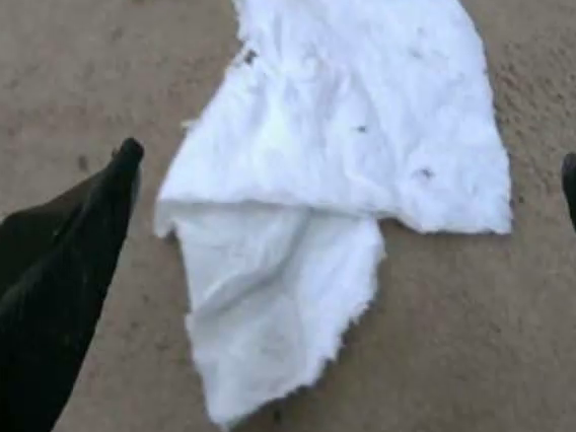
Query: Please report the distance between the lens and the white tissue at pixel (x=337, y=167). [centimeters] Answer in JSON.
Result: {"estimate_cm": 18.4}
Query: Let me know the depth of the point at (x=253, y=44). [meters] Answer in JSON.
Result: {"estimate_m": 0.205}
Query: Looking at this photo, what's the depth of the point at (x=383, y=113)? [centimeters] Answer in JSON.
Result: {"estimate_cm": 20.1}
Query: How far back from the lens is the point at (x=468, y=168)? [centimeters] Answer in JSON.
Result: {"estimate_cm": 18.9}
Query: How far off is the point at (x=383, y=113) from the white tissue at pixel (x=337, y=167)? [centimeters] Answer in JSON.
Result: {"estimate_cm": 3.3}
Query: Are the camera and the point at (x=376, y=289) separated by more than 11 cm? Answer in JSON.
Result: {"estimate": true}
